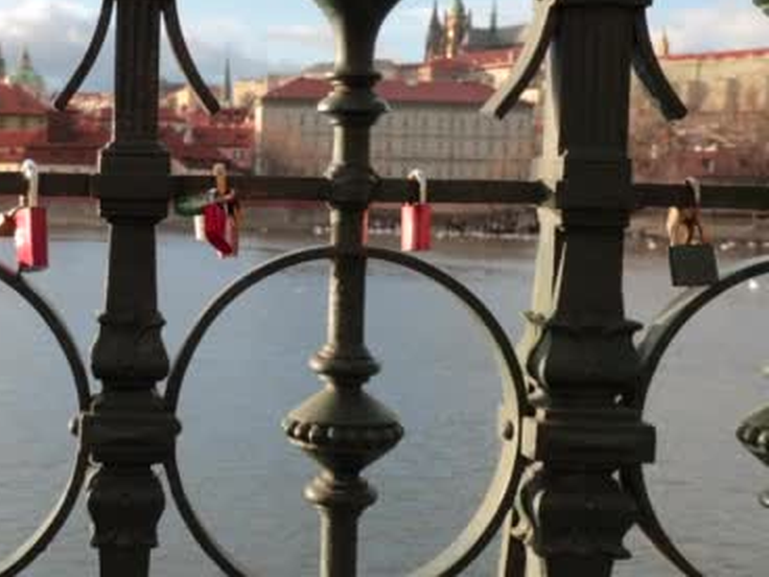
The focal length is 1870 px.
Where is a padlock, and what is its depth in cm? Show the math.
Position in the image: (32, 224)
Edge pixels: (30, 159), (32, 270)
Size in pixels = √((32 − 30)² + (270 − 159)²) = 111 px
Real size ≈ 7.4 cm
Depth = focal length × real size ÷ size in pixels = 1870 × 7.4 ÷ 111 = 124.7 cm
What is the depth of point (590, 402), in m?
1.270
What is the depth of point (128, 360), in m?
1.258
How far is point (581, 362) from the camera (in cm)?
126.0
